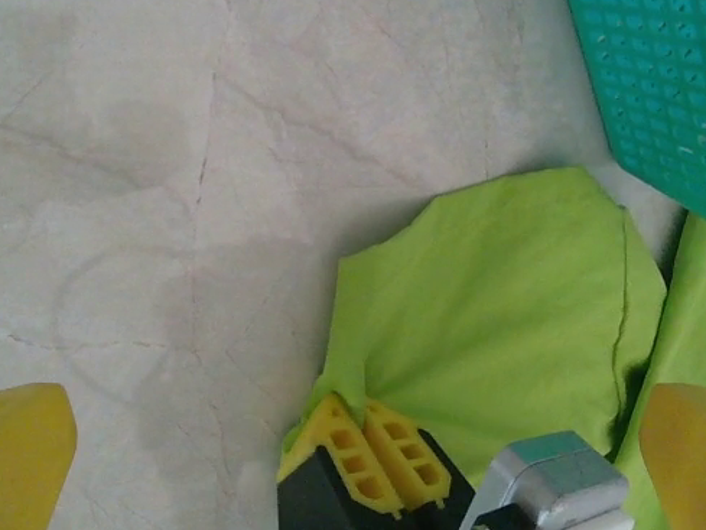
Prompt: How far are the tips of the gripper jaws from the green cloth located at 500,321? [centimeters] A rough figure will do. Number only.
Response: 21

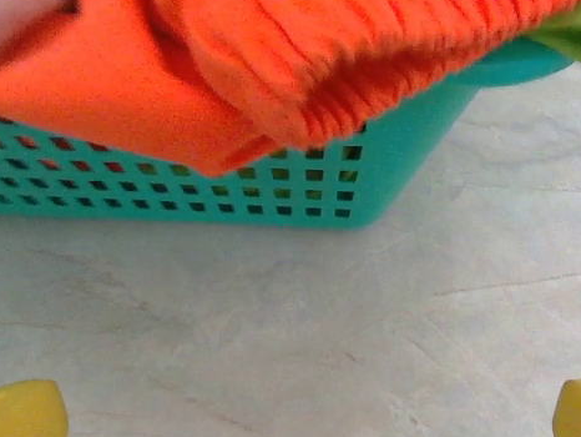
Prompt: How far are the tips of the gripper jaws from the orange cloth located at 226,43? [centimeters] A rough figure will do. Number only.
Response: 7

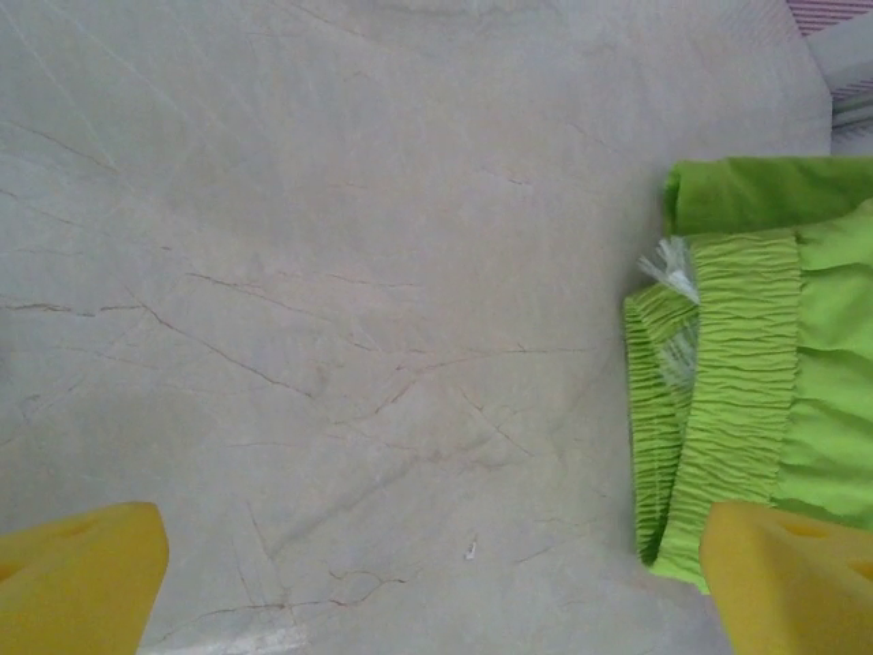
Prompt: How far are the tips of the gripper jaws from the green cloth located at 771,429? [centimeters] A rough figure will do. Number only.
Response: 25

